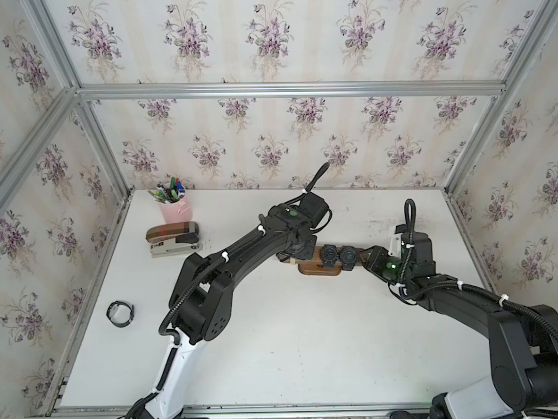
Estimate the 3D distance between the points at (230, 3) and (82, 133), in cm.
56.1
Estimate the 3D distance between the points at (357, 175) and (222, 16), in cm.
65.6
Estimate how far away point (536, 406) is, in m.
0.441
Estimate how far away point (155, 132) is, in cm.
107.4
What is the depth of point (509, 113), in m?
0.979
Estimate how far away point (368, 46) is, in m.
0.905
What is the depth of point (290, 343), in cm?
90.8
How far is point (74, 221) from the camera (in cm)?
96.8
